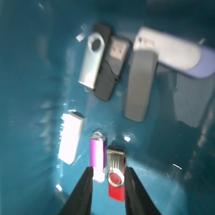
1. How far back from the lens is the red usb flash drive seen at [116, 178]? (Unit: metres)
0.121
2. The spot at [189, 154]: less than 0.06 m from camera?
nope
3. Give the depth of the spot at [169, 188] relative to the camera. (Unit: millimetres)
112
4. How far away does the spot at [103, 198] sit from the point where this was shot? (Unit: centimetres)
14.5
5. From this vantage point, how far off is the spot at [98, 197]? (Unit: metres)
0.147
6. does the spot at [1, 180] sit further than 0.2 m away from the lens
nope
